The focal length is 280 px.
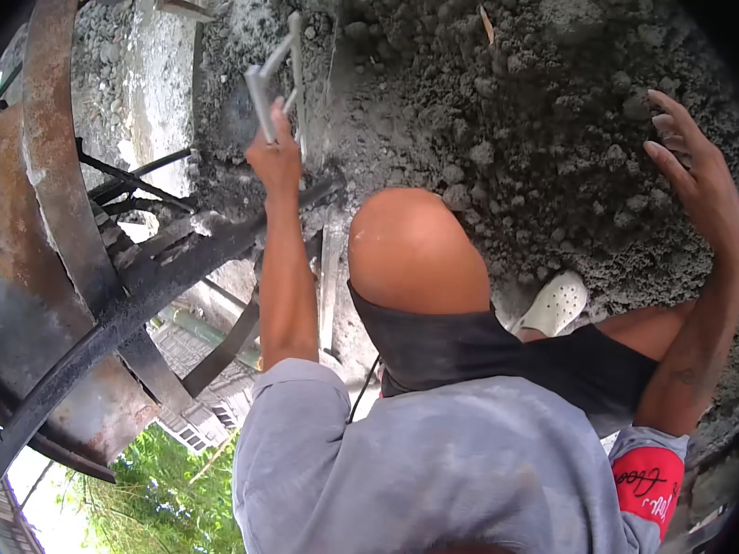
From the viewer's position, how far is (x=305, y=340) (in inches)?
14.46

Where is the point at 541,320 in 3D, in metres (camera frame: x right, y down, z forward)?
(0.355, 0.084, 0.502)

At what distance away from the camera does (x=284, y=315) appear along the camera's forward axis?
35.1 cm

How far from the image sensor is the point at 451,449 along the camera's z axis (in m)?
0.19

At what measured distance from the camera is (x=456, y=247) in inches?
7.94

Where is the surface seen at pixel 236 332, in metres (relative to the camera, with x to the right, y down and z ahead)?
(-0.318, 0.131, 0.620)

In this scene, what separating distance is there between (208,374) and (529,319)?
2.334 ft

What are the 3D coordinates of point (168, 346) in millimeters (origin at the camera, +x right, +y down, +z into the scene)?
(-1251, 416, 1404)

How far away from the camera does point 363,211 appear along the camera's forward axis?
226 mm

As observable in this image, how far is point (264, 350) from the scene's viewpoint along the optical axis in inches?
13.59

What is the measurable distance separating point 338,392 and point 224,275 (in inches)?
41.33

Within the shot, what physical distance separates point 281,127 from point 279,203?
4.13 inches

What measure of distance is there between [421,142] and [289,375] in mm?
490

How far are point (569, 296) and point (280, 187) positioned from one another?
561mm

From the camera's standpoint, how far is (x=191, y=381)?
50.2 centimetres

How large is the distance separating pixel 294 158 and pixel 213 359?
1.569 feet

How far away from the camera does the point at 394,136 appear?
1.789 ft

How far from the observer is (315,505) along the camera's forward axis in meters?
0.14
